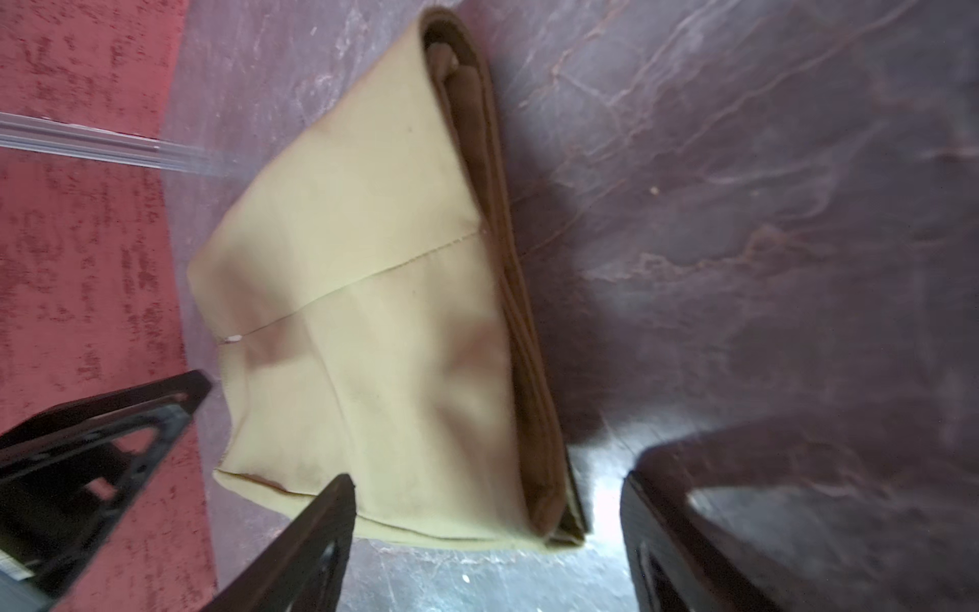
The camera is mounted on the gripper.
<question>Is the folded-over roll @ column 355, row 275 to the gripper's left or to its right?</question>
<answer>Left.</answer>
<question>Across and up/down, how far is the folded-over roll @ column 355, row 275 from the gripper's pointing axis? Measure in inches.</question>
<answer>2.1 inches to the left; 1.3 inches up.</answer>
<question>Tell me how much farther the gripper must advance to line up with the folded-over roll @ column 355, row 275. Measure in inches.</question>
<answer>2.6 inches.</answer>
